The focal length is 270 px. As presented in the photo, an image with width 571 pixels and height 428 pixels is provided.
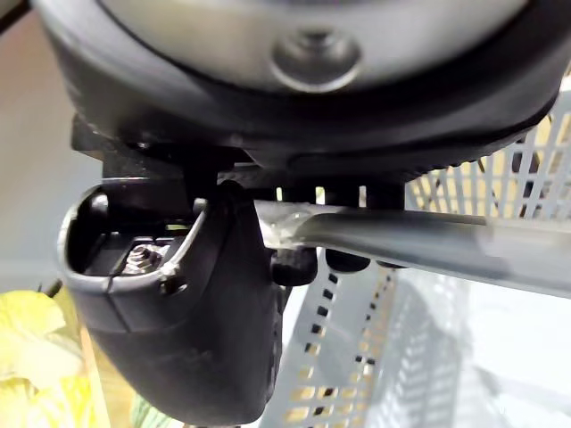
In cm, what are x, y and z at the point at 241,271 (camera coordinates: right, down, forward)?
(-1.4, 1.5, 7.6)

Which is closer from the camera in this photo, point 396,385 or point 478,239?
point 478,239

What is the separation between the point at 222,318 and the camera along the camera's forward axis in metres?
0.068

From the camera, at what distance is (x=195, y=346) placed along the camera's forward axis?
6.3 centimetres

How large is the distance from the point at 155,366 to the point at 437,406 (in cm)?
29.1

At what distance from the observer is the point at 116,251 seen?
66 millimetres

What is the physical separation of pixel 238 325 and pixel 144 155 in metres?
0.051

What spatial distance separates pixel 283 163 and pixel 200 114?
0.023 m

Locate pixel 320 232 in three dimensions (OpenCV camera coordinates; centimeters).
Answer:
(1.0, 0.5, 9.2)

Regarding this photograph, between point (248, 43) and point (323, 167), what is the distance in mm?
35

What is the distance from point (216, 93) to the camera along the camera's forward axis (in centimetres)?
4.9

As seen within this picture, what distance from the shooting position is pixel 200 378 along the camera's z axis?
6.9 centimetres

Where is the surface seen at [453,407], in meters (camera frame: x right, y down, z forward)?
(0.150, 0.176, 0.247)

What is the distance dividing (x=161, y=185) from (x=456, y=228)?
0.240 feet

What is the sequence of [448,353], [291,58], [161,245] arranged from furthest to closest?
[448,353] → [161,245] → [291,58]

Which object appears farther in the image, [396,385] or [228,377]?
[396,385]

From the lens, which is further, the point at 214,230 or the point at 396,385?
the point at 396,385

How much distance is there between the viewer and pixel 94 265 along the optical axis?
62 millimetres

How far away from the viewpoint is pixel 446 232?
0.066 metres

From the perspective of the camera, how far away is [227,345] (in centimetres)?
7.1

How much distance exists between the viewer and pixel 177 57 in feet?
0.147

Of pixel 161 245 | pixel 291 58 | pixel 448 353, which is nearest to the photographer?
pixel 291 58

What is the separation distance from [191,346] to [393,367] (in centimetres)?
28.9
